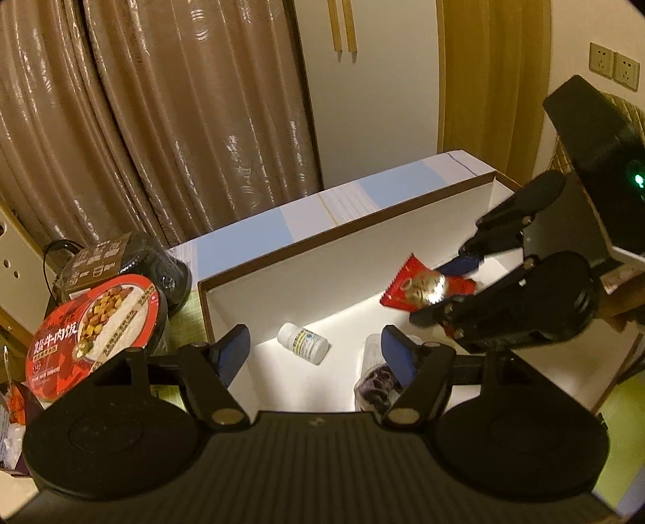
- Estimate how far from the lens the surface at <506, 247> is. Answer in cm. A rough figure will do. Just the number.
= 18
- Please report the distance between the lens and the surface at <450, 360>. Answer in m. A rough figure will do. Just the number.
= 0.08
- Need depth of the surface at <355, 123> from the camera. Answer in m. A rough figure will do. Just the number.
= 0.93
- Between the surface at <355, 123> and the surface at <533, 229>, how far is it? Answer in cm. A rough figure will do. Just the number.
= 89
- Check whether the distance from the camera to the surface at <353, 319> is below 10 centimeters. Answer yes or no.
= No.
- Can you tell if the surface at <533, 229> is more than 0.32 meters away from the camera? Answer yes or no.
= No.
